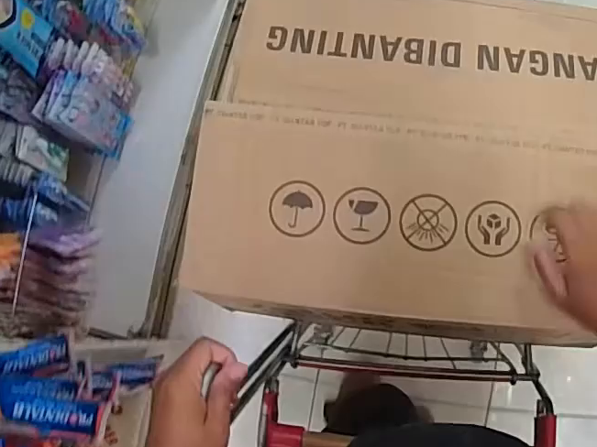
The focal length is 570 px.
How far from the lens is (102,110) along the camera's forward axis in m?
1.192

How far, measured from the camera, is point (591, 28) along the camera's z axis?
22.66 inches

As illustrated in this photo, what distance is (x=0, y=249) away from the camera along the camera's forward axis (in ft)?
2.809

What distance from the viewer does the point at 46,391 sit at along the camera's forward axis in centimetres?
61.0

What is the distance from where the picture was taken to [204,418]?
370 mm

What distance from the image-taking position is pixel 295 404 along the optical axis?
124.6cm

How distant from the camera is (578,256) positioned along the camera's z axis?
1.347 feet
